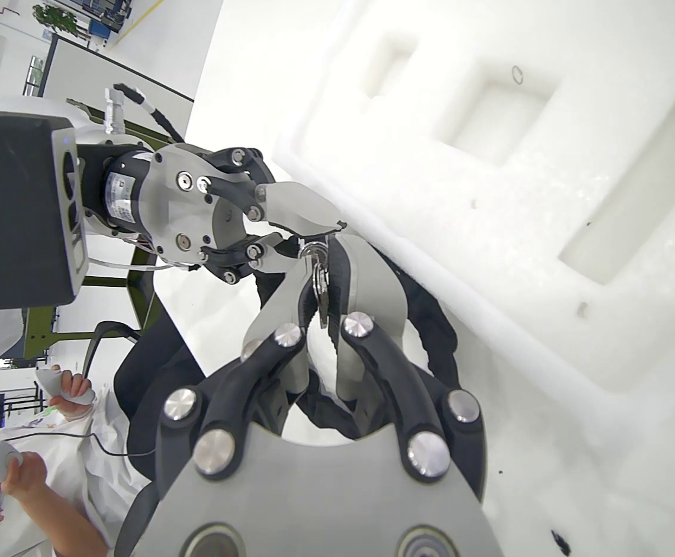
1. between the key @ [321, 297] and point [584, 529] which is further from camera
point [584, 529]
2. How far back from the lens is the foam tray @ [438, 192]? (Unit: centimeters)
About 17.3 cm from the camera.
3. How far is the foam tray @ [438, 192] away from point [195, 291]? (Unit: centimeters)
It's about 41.1 cm.
4. Does the camera see point [195, 291] at a greater distance than point [140, 461]?
No.
5. Could you tell me how far apart point [436, 134] and the key @ [321, 297] really are? (Unit: centimeters)
Looks like 13.4 cm.
